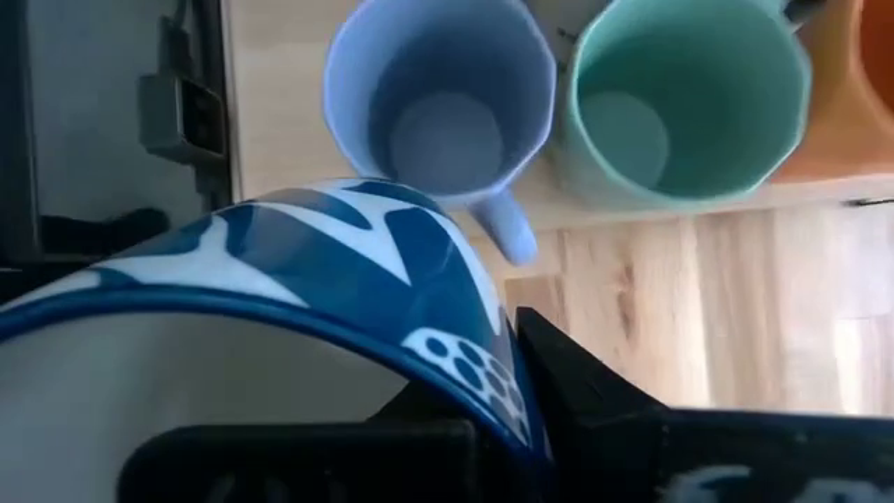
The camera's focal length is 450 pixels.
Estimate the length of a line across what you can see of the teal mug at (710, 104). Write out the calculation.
Actual span ≈ 9.6 cm
Opposite edges: (563, 104), (808, 104)
Span in pixels = 808 − 563 = 245 px
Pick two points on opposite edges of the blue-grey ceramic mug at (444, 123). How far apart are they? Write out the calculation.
Actual span ≈ 8.3 cm
Opposite edges: (324, 109), (546, 135)
Span in pixels = √((546 − 324)² + (135 − 109)²) = 224 px
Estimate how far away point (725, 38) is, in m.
0.18
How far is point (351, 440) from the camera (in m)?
0.04
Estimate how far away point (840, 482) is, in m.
0.04
